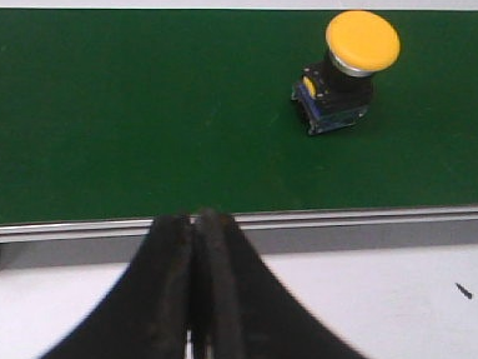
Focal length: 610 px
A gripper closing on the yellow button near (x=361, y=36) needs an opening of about 3.7 centimetres.
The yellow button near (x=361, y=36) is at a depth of 32.2 centimetres.
